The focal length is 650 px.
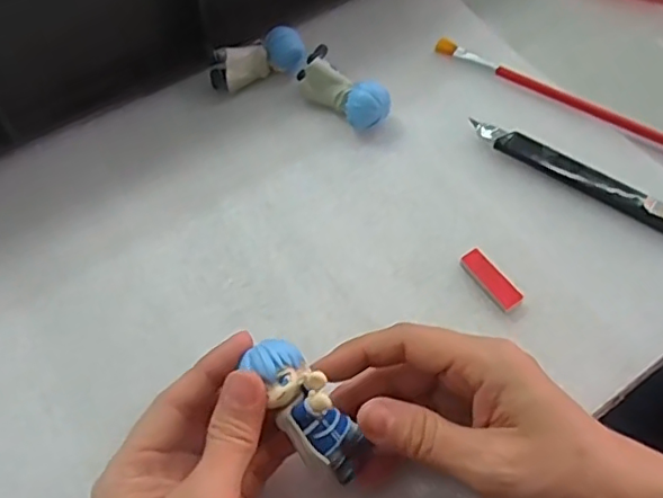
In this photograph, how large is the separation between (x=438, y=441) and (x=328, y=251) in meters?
0.136

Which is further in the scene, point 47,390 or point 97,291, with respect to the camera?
point 97,291

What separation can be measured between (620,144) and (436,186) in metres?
0.120

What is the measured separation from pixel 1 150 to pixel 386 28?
264 millimetres

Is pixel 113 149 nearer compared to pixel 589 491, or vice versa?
pixel 589 491

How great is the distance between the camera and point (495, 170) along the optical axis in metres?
0.378

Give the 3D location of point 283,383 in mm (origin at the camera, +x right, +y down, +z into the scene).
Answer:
(-19, 53, 254)

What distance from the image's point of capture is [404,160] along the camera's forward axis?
38.8 centimetres

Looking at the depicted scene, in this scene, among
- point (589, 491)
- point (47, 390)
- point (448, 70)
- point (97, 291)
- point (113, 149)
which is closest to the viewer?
point (589, 491)

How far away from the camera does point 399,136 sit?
400 mm

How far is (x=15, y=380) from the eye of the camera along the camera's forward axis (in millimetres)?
310

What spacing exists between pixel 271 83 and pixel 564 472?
0.293 m

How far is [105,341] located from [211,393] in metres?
0.095

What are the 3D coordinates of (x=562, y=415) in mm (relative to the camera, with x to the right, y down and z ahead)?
(89, 64, 252)

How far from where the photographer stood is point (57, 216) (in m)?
0.364

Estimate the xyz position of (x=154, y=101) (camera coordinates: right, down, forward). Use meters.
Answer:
(-0.114, -0.095, 0.416)

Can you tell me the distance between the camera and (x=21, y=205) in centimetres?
36.9

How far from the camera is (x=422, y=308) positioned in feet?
1.106

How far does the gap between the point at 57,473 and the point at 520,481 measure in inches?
7.81

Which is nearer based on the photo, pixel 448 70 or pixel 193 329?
pixel 193 329

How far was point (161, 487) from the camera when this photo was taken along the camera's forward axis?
0.239 m

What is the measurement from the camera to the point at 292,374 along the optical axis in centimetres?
25.5

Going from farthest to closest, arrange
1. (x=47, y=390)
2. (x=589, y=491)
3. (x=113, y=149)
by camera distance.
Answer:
(x=113, y=149), (x=47, y=390), (x=589, y=491)
